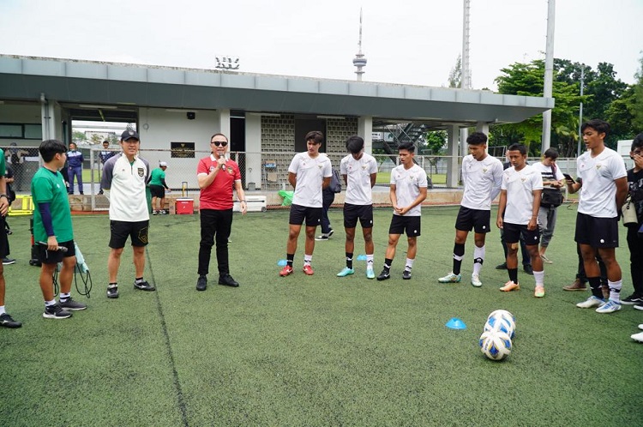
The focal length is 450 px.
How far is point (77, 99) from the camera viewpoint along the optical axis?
16.4 meters

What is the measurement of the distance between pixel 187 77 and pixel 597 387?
16.0 m

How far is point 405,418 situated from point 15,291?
5369 millimetres

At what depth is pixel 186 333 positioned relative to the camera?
171 inches

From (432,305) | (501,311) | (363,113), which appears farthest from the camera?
(363,113)

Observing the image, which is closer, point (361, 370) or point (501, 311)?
point (361, 370)

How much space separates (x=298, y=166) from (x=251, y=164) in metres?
12.7

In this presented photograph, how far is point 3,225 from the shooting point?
4457 millimetres

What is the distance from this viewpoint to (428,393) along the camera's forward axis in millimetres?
3184

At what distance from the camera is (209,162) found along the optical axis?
233 inches

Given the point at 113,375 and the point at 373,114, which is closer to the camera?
the point at 113,375

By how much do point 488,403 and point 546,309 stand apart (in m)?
2.58

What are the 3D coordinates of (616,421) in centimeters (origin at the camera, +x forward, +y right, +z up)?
(285, 187, -132)

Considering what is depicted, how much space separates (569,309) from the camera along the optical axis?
5230mm

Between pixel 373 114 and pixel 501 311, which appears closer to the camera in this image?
pixel 501 311

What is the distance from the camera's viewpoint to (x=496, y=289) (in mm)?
6113

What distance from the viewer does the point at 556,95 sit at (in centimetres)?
2947

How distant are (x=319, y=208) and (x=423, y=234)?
17.1 feet

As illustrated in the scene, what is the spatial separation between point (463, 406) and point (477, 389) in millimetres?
310

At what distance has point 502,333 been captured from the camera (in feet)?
12.4

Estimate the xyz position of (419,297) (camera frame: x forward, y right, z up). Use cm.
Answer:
(562, 123, -106)

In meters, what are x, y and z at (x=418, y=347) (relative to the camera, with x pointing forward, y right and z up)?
(4.01, 0.87, -1.20)

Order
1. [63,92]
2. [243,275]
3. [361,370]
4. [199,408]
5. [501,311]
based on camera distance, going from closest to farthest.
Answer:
[199,408], [361,370], [501,311], [243,275], [63,92]
